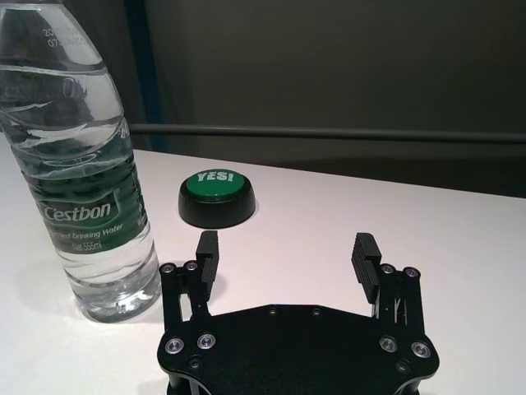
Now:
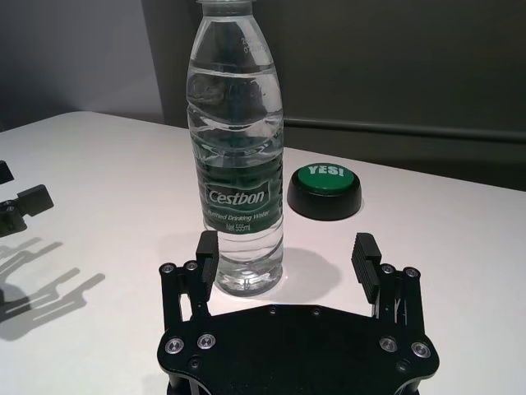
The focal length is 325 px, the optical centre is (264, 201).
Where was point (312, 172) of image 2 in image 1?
[200, 179]
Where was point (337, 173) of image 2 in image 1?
[226, 178]
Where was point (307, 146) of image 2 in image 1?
[226, 154]
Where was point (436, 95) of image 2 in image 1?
[341, 99]
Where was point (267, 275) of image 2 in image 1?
[141, 293]
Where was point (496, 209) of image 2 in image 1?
[382, 202]
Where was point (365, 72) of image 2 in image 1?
[274, 79]
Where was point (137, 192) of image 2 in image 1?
[8, 216]
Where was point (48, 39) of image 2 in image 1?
out of view
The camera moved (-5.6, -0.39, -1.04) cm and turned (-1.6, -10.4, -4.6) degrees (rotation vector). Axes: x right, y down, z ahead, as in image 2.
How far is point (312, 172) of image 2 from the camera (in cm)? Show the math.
Same point in image 1: (200, 179)
Lens distortion: small
With the camera's turn undone = (200, 179) rotated by (1.6, 10.4, 4.6) degrees = (262, 168)
Disparity in x = 262 − 312 = -50 px
Pixels from centre = 262 − 264 = -2 px
Depth = (focal length × move right − pixels from centre × move ahead) ÷ disparity = (325 × (-5.6) − (-2) × (-1.04)) ÷ (-50) = (-1820 − 2.08) ÷ (-50) = -1822.08 ÷ (-50) = 36.4 cm
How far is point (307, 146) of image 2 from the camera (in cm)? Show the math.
Same point in image 1: (226, 154)
Lens distortion: small
With the camera's turn undone = (226, 154) rotated by (1.6, 10.4, 4.6) degrees = (289, 144)
Disparity in x = 289 − 307 = -18 px
Pixels from centre = 289 − 264 = 25 px
Depth = (focal length × move right − pixels from centre × move ahead) ÷ disparity = (325 × (-5.6) − 25 × (-1.04)) ÷ (-18) = (-1820 − (-26)) ÷ (-18) = -1794 ÷ (-18) = 99.7 cm
